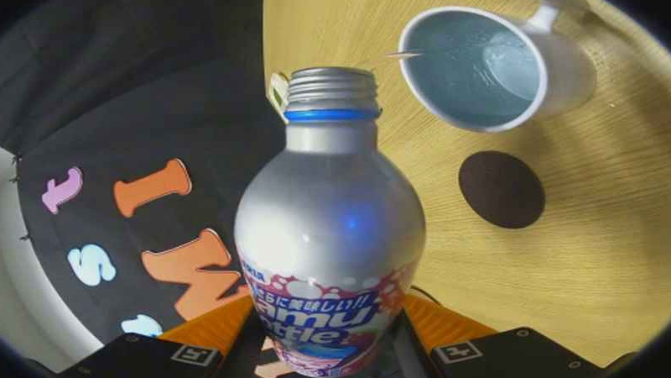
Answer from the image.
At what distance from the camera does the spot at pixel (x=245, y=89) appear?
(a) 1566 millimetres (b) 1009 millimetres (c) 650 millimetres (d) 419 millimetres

(c) 650 millimetres

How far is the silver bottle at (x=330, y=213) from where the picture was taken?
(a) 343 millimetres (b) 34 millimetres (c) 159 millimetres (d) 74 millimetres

(d) 74 millimetres

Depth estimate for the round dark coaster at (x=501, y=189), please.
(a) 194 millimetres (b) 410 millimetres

(a) 194 millimetres

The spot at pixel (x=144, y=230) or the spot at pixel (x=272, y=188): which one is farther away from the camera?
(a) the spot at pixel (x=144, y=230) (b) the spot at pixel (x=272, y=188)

(a) the spot at pixel (x=144, y=230)

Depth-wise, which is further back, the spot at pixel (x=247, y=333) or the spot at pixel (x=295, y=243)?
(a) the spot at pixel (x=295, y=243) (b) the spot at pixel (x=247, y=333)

(b) the spot at pixel (x=247, y=333)

